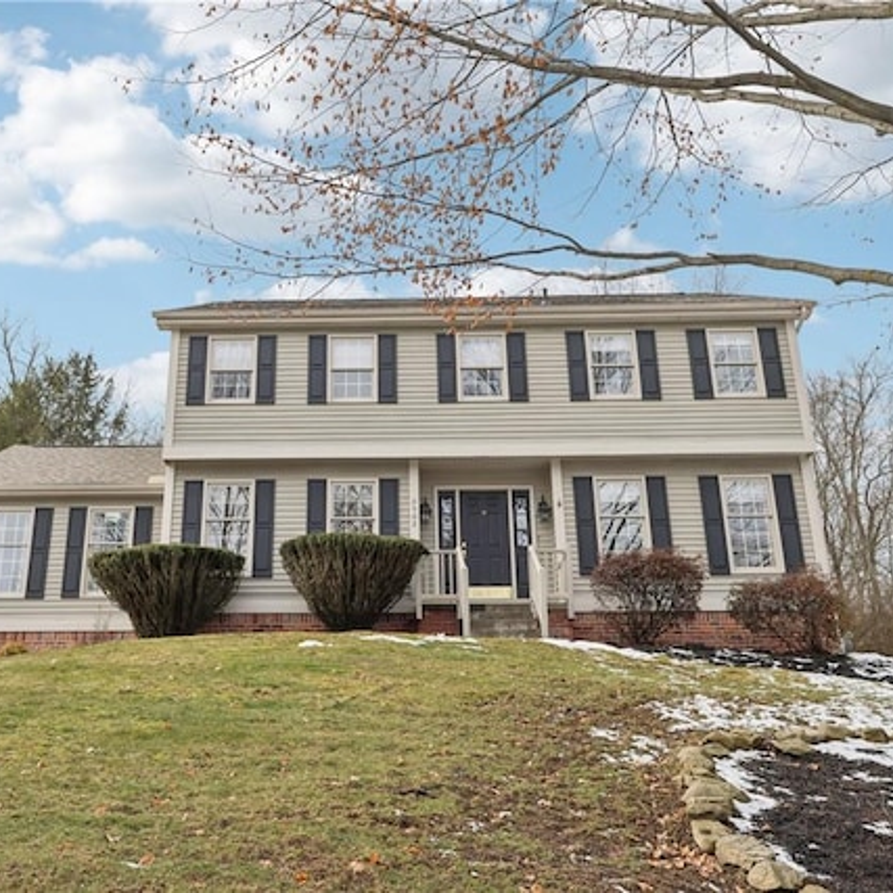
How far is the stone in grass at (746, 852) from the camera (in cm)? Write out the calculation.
Opposite edges: (714, 843), (771, 857)
Real size ~ 31.8 cm
Apparent size = sqrt((771 - 714)**2 + (857 - 843)**2) = 59 px
Focal length ~ 880 px
Depth = focal length * real size / apparent size = 880 * 31.8 / 59 = 474.3 cm
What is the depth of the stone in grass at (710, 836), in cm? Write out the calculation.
Opposite edges: (690, 831), (731, 831)
Real size ~ 23.1 cm
Apparent size = 731 - 690 = 41 px
Depth = focal length * real size / apparent size = 880 * 23.1 / 41 = 495.8 cm
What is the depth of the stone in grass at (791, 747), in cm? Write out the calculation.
Opposite edges: (772, 747), (812, 747)
Real size ~ 30.8 cm
Apparent size = 812 - 772 = 40 px
Depth = focal length * real size / apparent size = 880 * 30.8 / 40 = 677.6 cm
